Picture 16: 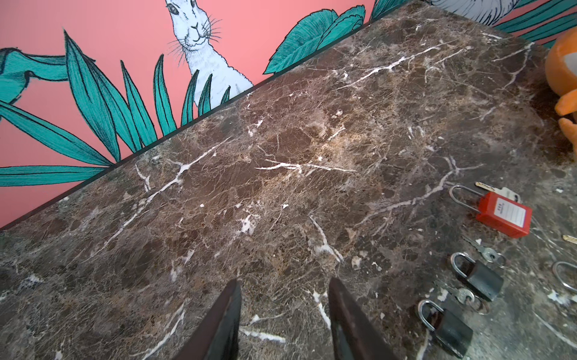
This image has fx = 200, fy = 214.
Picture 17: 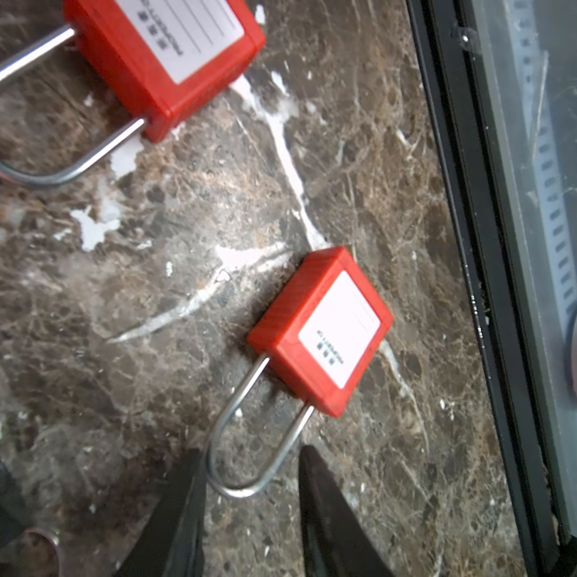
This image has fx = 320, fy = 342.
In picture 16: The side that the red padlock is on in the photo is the right.
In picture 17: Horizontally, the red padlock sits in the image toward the left.
